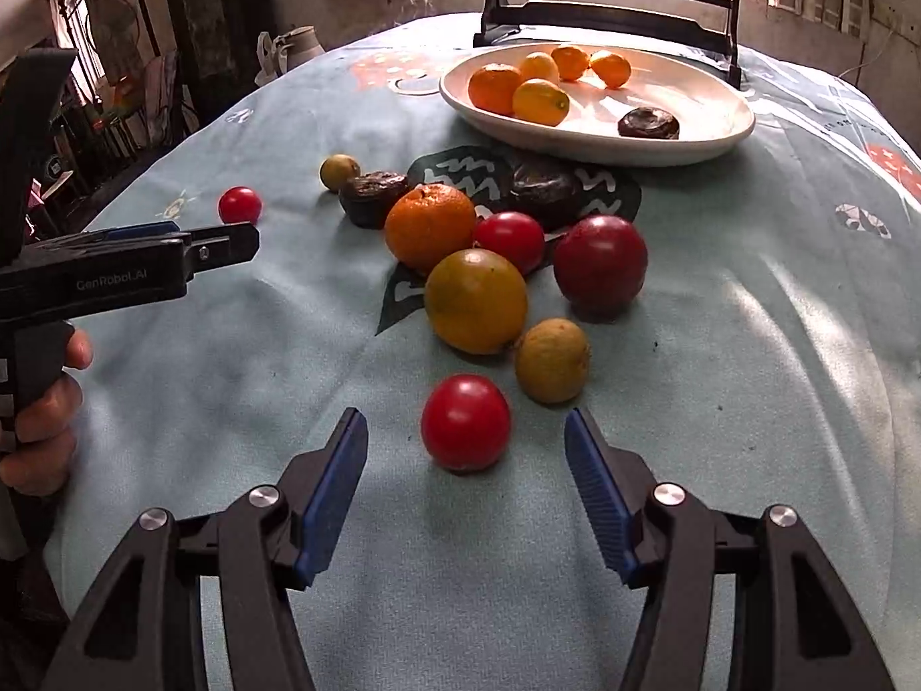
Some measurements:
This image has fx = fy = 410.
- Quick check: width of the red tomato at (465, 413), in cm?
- 2.8cm
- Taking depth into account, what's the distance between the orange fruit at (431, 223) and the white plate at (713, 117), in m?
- 0.279m
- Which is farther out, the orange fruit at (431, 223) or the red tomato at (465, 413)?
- the orange fruit
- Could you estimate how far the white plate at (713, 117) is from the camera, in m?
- 0.280m
